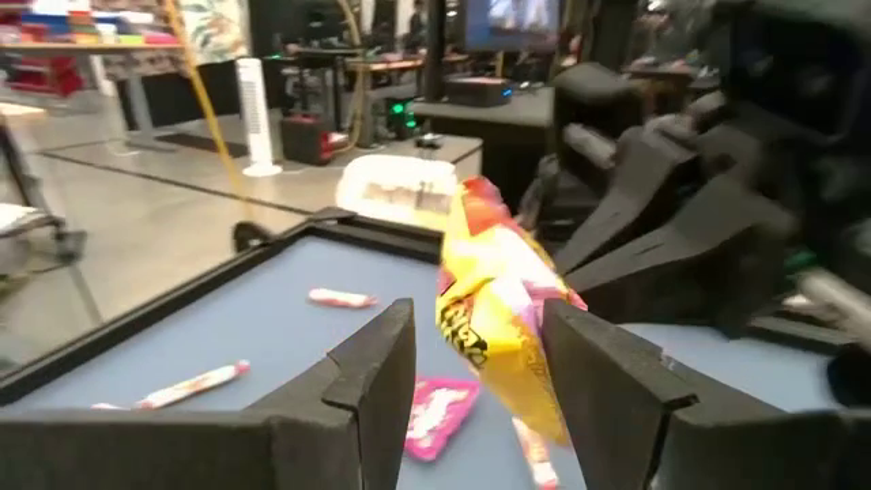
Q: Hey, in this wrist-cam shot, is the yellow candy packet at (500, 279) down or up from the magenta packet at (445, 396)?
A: up
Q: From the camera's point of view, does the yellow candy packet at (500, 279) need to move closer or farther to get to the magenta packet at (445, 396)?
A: farther
